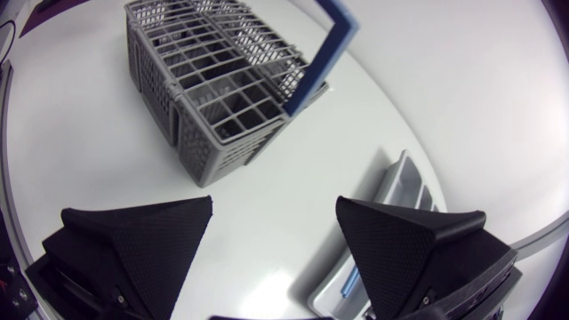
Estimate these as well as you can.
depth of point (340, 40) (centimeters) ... 10
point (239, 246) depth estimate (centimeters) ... 21
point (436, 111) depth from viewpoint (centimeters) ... 49
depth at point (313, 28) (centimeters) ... 56
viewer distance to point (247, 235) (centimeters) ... 22
